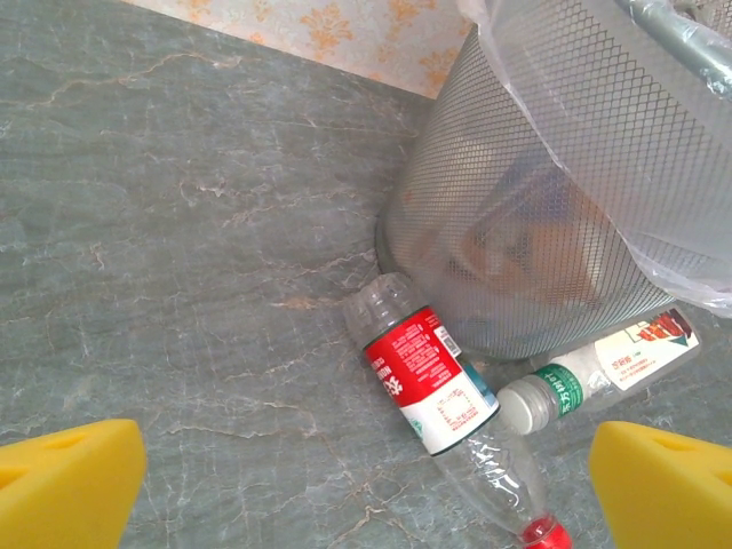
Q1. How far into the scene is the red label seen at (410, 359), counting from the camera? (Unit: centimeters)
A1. 31.6 centimeters.

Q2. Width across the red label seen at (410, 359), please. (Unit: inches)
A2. 2.0 inches.

